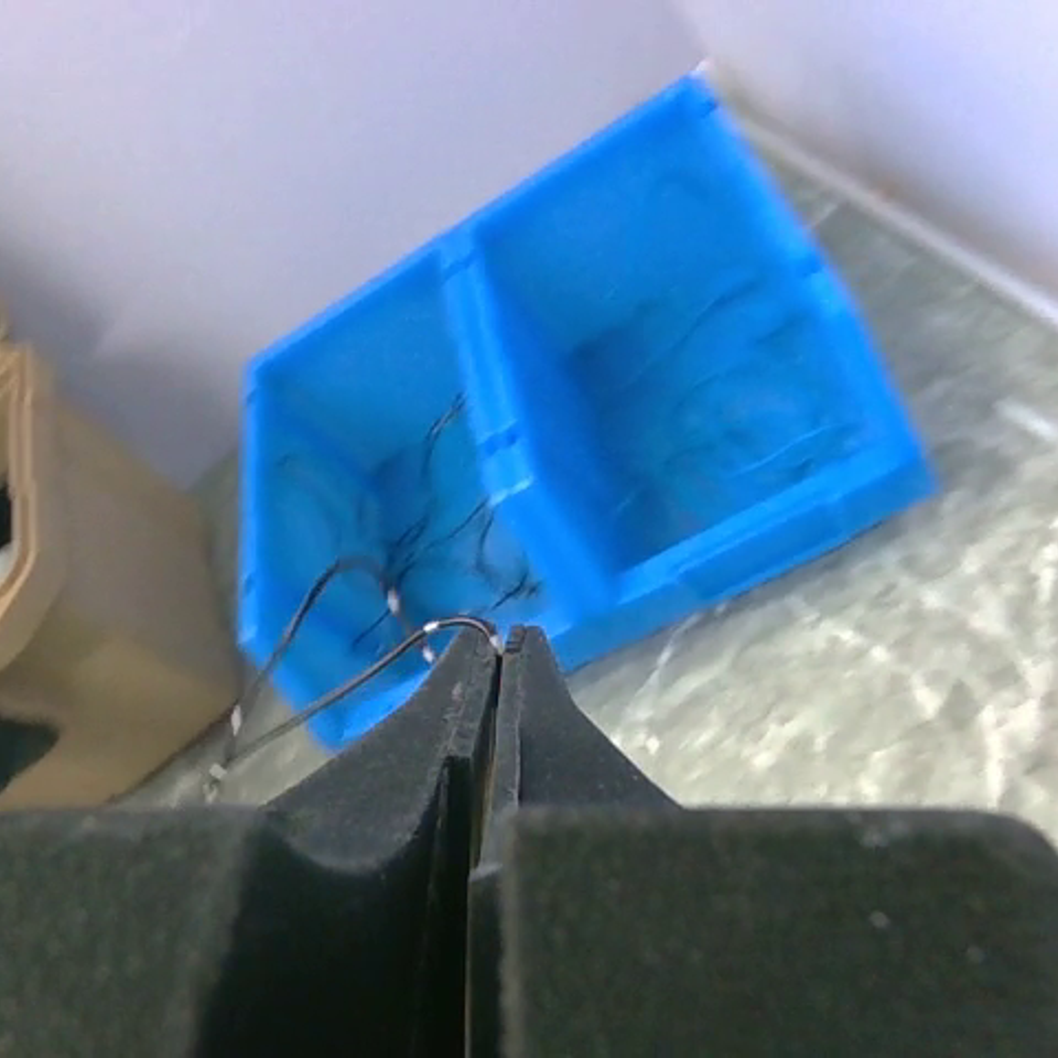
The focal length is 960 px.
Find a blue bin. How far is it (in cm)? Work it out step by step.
Location: (483, 428)
Opposite edges: (244, 643), (828, 272)
Apparent size = √((828 - 244)² + (643 - 272)²) = 692 px
True size ≈ 30.1 cm
Depth = focal length · true size / apparent size = 960 · 30.1 / 692 = 41.8 cm
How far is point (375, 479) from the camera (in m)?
0.62
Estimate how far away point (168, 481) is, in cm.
69.0
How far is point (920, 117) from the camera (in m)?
0.49
